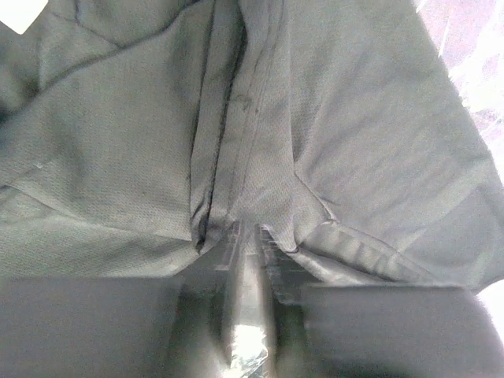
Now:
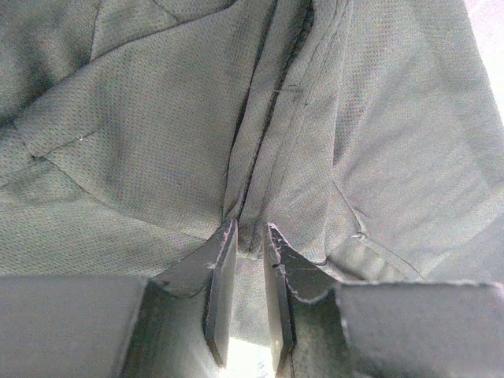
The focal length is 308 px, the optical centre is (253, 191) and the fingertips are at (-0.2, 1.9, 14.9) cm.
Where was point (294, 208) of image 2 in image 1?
[260, 204]
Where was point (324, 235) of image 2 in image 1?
[293, 226]
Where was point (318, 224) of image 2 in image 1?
[285, 217]
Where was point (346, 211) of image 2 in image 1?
[313, 201]
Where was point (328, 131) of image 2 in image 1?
[283, 132]
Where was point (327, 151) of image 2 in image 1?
[286, 150]
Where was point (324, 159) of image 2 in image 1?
[283, 158]
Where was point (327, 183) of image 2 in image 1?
[290, 179]
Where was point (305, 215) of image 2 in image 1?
[271, 210]
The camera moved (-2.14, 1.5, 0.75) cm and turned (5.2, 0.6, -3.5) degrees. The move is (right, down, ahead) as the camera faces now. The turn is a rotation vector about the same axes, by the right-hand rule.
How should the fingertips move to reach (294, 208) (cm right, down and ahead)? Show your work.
Match in image 1: (260, 204)
Lens distortion: small
Without the rotation = (260, 204) rotated by (-5.2, -0.6, 3.5) degrees = (255, 232)
Shift in x = 255 - 294 = -39 px
Pixels from centre = 255 - 253 = 2 px
Depth = (focal length * move right - pixels from centre * move ahead) / shift = (308 * (-2.14) - 2 * 0.75) / (-39) = (-659.12 - 1.5) / (-39) = -660.62 / (-39) = 16.9 cm
Right of the camera = (x - centre x) * depth / focal length = (294 - 253) * 16.9 / 308 = 2.2 cm
Down from the camera = (y - centre y) * depth / focal length = (208 - 191) * 16.9 / 308 = 0.9 cm
Offset = (right, down, depth) - fingertips = (2.2, 0.9, 16.9) - (-0.2, 1.9, 14.9) = (2.4, -1.0, 2.0) cm
Is that point where the fingertips would close? no
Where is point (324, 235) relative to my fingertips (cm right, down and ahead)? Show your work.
Match in image 1: (293, 226)
Lens distortion: small
Without the rotation = (293, 226) rotated by (-5.2, -0.6, 3.5) degrees = (287, 257)
Shift in x = 287 - 324 = -37 px
Pixels from centre = 287 - 253 = 34 px
Depth = (focal length * move right - pixels from centre * move ahead) / shift = (308 * (-2.14) - 34 * 0.75) / (-37) = (-659.12 - 25.5) / (-37) = -684.62 / (-37) = 18.5 cm
Right of the camera = (x - centre x) * depth / focal length = (324 - 253) * 18.5 / 308 = 4.3 cm
Down from the camera = (y - centre y) * depth / focal length = (235 - 191) * 18.5 / 308 = 2.6 cm
Offset = (right, down, depth) - fingertips = (4.3, 2.6, 18.5) - (-0.2, 1.9, 14.9) = (4.5, 0.7, 3.6) cm
Is that point where the fingertips would close? no
